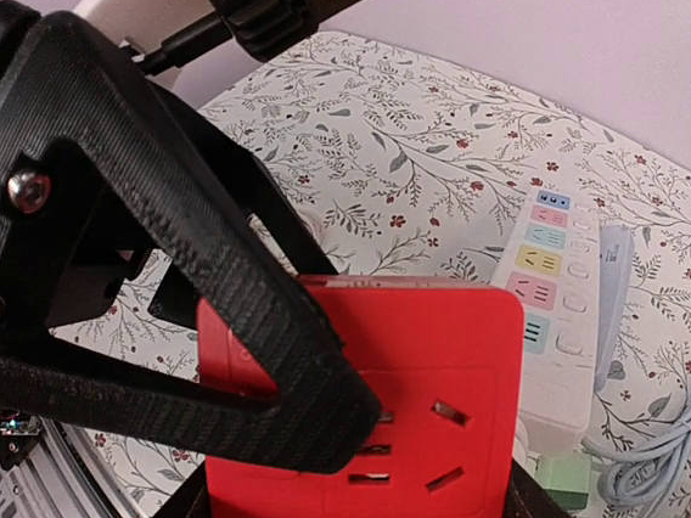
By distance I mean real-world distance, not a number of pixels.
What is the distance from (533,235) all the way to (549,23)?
359mm

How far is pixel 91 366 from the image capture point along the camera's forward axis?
0.057 meters

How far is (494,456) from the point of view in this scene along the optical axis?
0.209ft

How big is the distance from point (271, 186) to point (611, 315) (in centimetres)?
31.0

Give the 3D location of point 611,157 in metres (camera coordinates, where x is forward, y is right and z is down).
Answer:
(0.457, 0.349, -0.133)

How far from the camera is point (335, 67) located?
62.7cm

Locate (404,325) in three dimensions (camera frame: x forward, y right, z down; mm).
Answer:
(62, 9, 10)

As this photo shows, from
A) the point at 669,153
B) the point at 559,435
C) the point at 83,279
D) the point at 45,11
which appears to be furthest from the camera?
the point at 669,153

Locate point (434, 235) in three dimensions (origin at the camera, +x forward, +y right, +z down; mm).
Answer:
(420, 92, -24)

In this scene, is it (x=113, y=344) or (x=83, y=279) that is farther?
(x=113, y=344)

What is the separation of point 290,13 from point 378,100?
0.486 m

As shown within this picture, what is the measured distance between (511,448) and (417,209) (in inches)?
15.31

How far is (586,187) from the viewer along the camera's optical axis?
43.4 cm

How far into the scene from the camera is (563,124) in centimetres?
49.9

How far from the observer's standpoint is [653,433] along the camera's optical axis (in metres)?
0.274

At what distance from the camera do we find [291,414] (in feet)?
0.186

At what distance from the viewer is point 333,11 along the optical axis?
0.373 feet

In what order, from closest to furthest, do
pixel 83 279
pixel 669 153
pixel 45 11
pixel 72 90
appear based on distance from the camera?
pixel 72 90, pixel 83 279, pixel 45 11, pixel 669 153

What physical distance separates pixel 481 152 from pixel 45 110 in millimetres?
496

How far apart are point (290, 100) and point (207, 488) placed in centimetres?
58.9

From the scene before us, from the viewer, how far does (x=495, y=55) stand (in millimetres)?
546

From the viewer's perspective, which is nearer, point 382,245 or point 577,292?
point 577,292

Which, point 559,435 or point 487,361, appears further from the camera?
point 559,435
